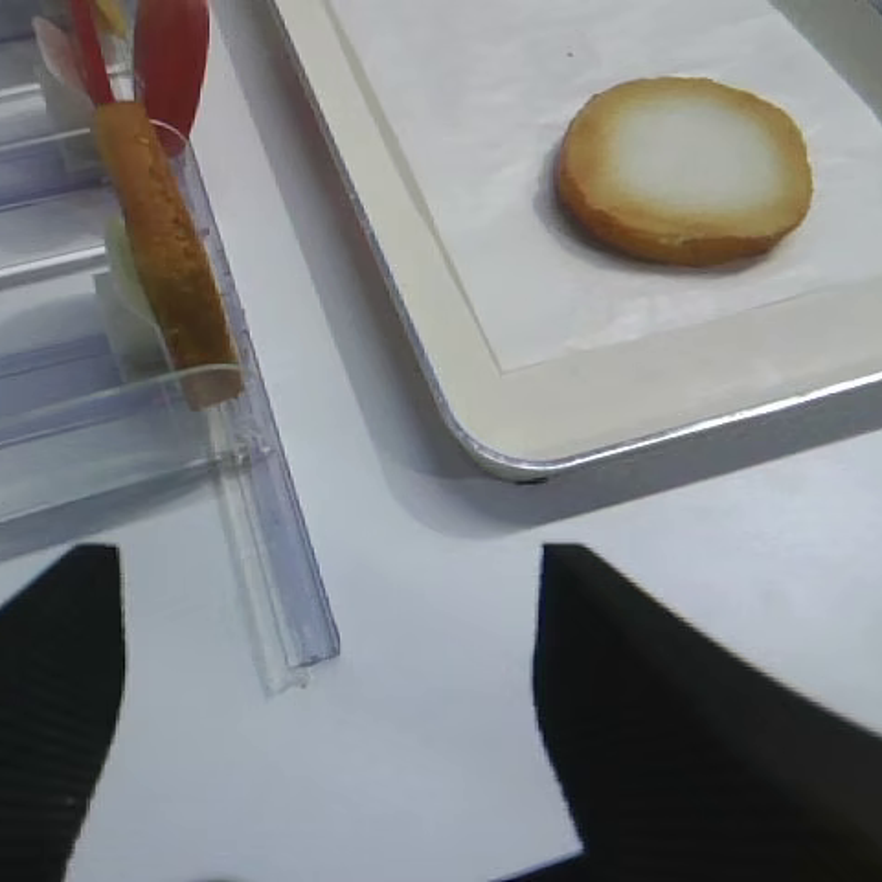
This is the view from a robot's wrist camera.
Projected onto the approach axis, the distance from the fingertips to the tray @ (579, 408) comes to 0.191 meters.
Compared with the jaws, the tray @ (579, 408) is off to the right.
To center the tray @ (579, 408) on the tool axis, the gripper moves 0.090 meters right and 0.049 meters down.
